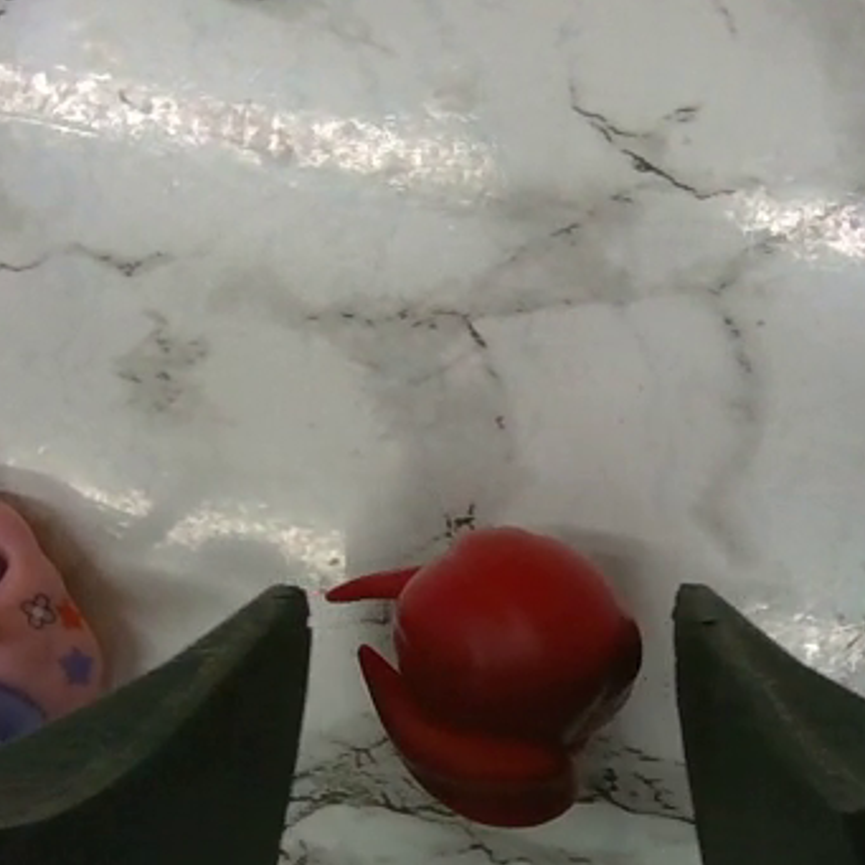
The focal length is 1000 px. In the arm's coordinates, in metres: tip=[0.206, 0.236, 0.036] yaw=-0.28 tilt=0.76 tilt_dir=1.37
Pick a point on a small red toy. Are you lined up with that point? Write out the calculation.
Small red toy: pixel (506, 678)
Spot straight below the gripper: (489, 611)
Error right in the picture ≈ 0.004 m
Error up in the picture ≈ -0.006 m
Picture right, in the arm's axes = (cos(yaw), sin(yaw)) = (cos(-0.28), sin(-0.28)) = (0.961, -0.276)
Picture up, in the arm's axes = (-sin(yaw), cos(yaw)) = (0.276, 0.961)
Move = error right × picture right + error up × picture up = 0.004 × (0.961, -0.276) + (-0.006) × (0.276, 0.961) = (0.002, -0.007) m
Goal = tip + move = (0.206, 0.236) + (0.002, -0.007) = (0.208, 0.229) m
Distance to move = √(0.002² + (-0.007)²) = 0.007 m
Lined up (within 0.02 m)? 0.007 < 0.02, so yes
